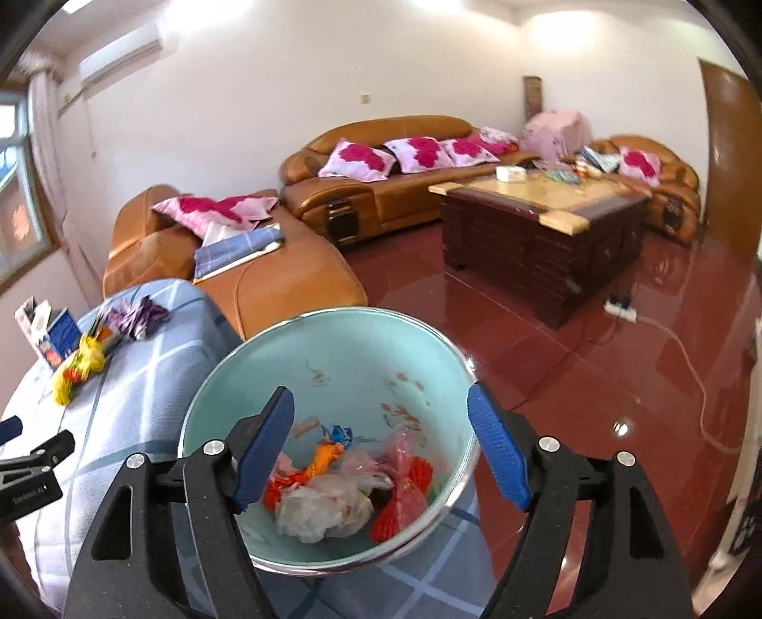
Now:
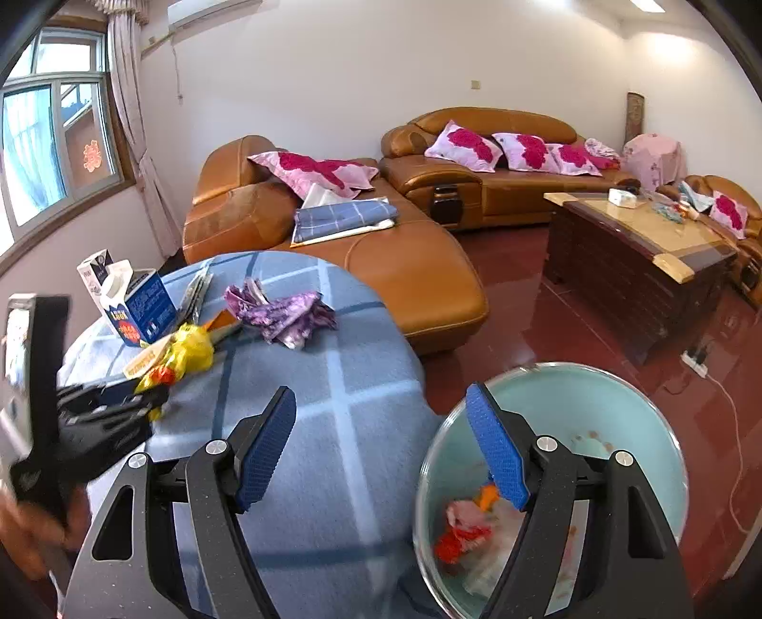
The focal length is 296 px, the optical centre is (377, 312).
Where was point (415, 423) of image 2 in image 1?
[187, 365]
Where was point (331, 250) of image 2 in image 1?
[224, 279]
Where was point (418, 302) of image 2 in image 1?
[299, 309]
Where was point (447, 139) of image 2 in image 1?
[339, 157]
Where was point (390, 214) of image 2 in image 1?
[275, 237]
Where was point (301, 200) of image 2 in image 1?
[201, 240]
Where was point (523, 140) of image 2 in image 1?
[415, 143]
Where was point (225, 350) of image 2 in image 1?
[109, 354]
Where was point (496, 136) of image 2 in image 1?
[388, 144]
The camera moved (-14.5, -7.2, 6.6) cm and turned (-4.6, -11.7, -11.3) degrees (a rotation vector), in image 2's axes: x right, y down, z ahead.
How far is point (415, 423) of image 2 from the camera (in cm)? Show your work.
Match in image 1: (187, 365)
Lens distortion: too large to triangulate
Depth ≈ 18.2 cm
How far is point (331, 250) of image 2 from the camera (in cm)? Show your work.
Match in image 1: (224, 279)
Lens distortion: too large to triangulate
Depth ≈ 92.0 cm
